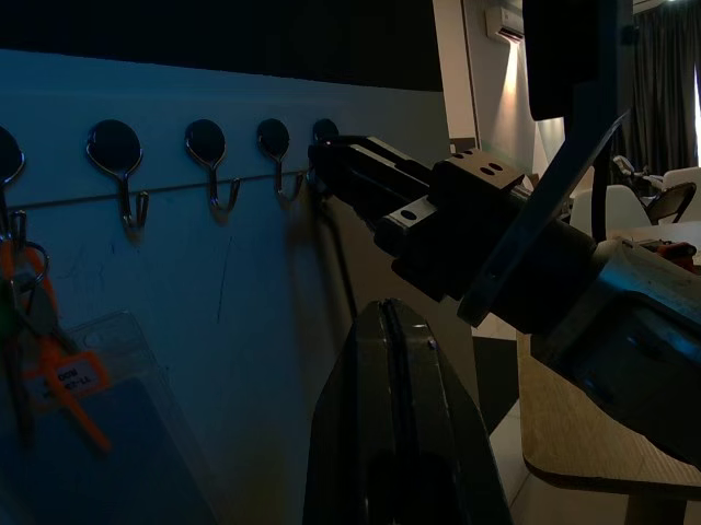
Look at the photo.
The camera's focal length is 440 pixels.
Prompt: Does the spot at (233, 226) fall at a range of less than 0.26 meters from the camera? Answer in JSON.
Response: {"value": true}

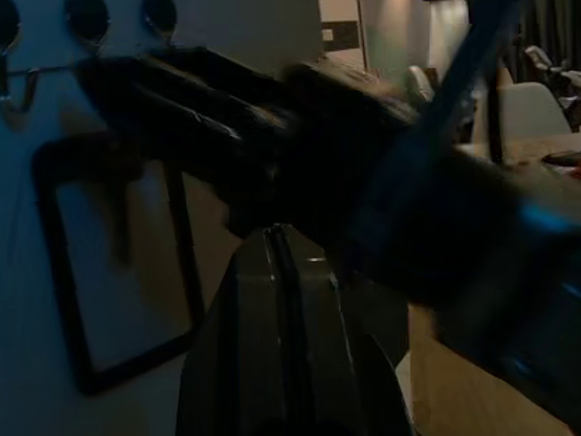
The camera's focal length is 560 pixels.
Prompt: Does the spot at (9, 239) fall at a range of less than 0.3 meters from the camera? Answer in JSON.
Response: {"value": true}

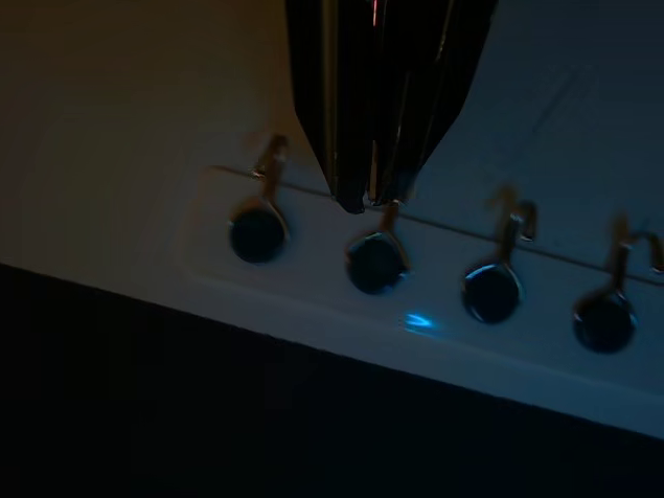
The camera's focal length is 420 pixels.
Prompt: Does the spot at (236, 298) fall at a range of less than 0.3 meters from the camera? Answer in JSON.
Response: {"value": true}

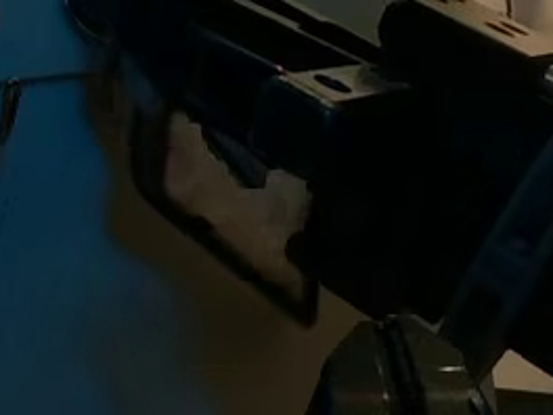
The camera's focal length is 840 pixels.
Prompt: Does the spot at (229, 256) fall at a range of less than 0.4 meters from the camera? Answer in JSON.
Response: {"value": true}

